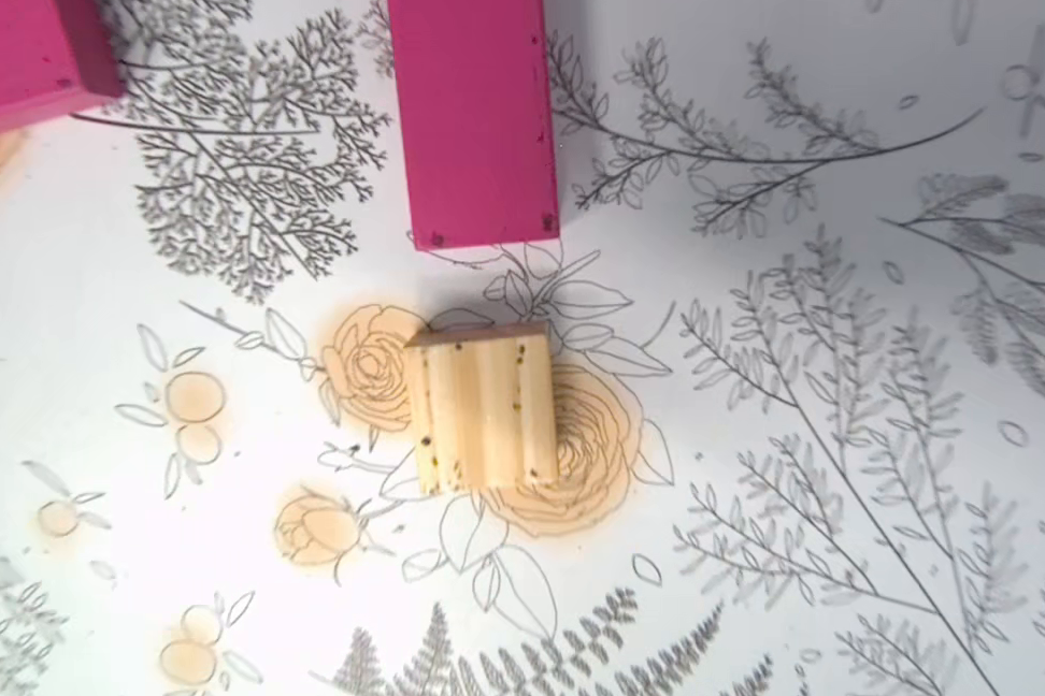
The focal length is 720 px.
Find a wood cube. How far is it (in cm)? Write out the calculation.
Pixel: (484, 434)
Edge pixels: (476, 328), (488, 488)
Span in the image = √((488 - 476)² + (488 - 328)²) = 160 px
True span ≈ 3.2 cm
Distance from the camera = focal length × true span / span in the image = 720 × 3.2 / 160 = 14.4 cm
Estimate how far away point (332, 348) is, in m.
0.16
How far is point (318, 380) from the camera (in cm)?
15.9
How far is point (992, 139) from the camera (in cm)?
15.4
